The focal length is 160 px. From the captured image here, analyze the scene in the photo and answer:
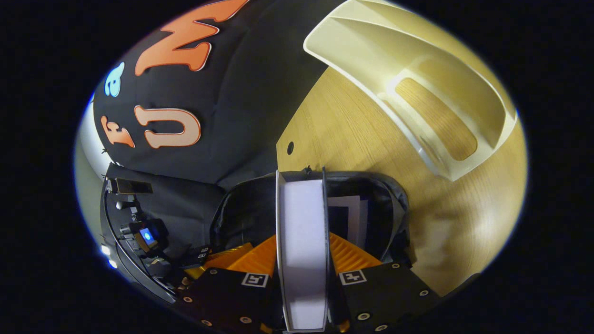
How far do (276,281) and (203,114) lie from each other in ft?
1.870

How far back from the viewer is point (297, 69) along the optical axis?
40.0cm

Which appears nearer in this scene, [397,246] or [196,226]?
[397,246]

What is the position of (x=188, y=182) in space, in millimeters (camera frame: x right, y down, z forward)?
(-716, 108, 815)

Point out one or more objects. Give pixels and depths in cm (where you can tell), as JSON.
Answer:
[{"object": "open schoolbag", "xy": [373, 195]}, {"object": "book", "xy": [302, 243], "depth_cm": 10.6}, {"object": "bookshelf", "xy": [420, 86]}]

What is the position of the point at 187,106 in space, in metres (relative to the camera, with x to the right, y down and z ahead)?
(-0.365, -0.232, 0.372)

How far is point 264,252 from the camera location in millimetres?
103

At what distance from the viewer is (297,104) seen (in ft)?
1.795

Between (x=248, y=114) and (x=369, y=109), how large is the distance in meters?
0.424

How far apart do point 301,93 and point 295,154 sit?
10.30 inches

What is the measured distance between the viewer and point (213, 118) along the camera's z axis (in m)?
0.478

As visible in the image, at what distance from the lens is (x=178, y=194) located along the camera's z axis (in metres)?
0.740

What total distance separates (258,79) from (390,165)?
0.446 m

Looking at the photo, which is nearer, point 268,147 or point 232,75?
point 232,75

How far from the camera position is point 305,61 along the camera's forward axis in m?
0.375

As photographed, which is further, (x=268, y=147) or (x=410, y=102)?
(x=268, y=147)

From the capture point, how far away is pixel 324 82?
42.0 cm

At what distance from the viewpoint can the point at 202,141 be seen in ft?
1.886
